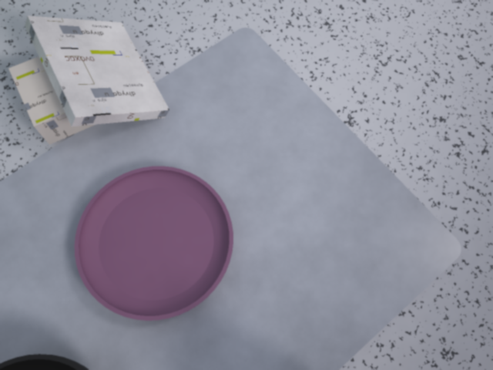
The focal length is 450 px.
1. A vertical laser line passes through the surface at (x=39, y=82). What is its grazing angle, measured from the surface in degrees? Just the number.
90
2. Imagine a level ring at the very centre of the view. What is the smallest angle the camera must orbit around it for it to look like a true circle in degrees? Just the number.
20
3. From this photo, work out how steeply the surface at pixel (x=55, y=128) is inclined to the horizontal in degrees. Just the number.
90
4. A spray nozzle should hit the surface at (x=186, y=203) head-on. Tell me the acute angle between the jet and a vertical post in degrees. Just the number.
0
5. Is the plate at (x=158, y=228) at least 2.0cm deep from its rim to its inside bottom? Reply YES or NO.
NO
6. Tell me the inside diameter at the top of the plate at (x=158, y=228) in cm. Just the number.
15.1
